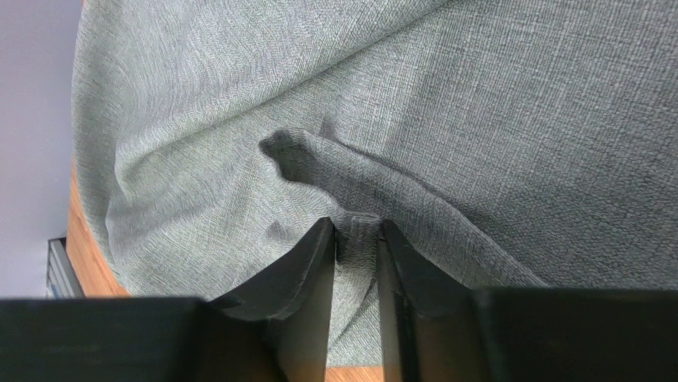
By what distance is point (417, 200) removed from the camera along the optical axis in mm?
138

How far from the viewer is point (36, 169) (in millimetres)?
503

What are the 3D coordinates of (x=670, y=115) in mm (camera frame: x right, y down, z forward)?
(80, -18, 91)

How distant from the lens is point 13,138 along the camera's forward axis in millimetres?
464

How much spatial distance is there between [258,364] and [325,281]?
0.234 feet

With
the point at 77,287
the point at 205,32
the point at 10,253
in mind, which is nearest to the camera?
the point at 205,32

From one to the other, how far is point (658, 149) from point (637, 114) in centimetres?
1.0

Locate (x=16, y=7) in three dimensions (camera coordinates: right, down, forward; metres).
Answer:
(-0.315, -0.179, 0.392)

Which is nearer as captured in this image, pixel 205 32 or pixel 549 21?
pixel 549 21

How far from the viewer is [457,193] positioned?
5.14 inches

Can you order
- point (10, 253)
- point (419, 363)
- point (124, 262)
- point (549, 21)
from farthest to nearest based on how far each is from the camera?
1. point (10, 253)
2. point (124, 262)
3. point (549, 21)
4. point (419, 363)

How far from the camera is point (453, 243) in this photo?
130 mm

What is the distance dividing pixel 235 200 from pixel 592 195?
0.530 ft

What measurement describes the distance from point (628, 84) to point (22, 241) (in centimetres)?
69.7

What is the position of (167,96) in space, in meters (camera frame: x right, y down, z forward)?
(-0.107, -0.059, 0.248)

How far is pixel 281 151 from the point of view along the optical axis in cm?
18.3

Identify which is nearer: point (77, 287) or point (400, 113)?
point (400, 113)

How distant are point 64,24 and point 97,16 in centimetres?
14.4

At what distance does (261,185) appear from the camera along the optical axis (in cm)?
19.1

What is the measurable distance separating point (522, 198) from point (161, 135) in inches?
8.13

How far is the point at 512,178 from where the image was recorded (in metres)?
0.118

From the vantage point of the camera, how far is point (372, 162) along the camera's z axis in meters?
0.148

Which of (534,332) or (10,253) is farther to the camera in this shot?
(10,253)
